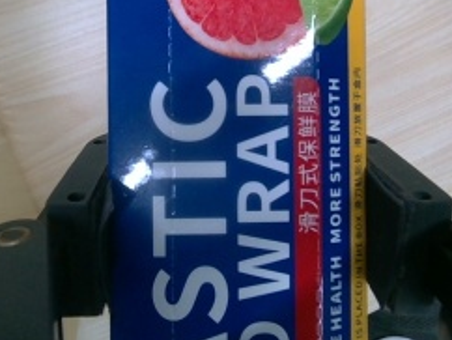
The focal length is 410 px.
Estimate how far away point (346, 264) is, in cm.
8.3
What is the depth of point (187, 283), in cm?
8.2
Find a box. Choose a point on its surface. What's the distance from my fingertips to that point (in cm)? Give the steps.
Where the fingertips would meet: pixel (227, 161), depth ≈ 11.4 cm
Box: pixel (238, 8), depth ≈ 8.2 cm
Ahead = object depth - fingertip depth = 8.2 - 11.4 = -3.2 cm
Right of the fingertips ≈ 0.0 cm
Down from the fingertips ≈ -3.3 cm
Total distance = sqrt(ahead^2 + right^2 + down^2) = sqrt((-3.2)^2 + 0.0^2 + (-3.3)^2) = 4.6 cm
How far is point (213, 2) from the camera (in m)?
0.082
